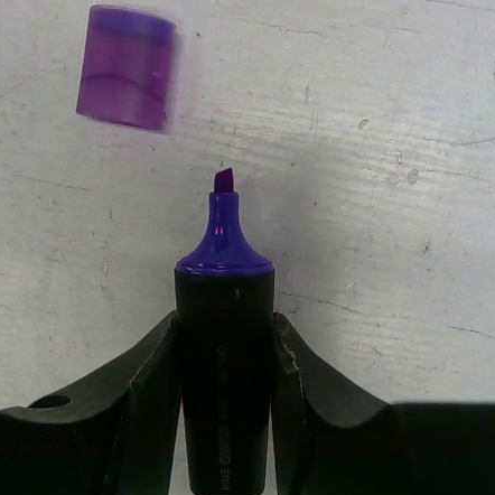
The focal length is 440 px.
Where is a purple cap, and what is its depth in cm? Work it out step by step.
Pixel: (125, 67)
Endpoints: (83, 61), (171, 73)
Size in pixels = √((171 - 83)² + (73 - 61)²) = 89 px
Actual size ≈ 2.6 cm
Distance = focal length × actual size / size in pixels = 440 × 2.6 / 89 = 12.9 cm
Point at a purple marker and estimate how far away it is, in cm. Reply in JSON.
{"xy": [224, 369], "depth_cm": 12.2}
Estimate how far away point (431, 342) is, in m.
0.15
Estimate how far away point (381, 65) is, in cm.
13.1
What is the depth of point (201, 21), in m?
0.13
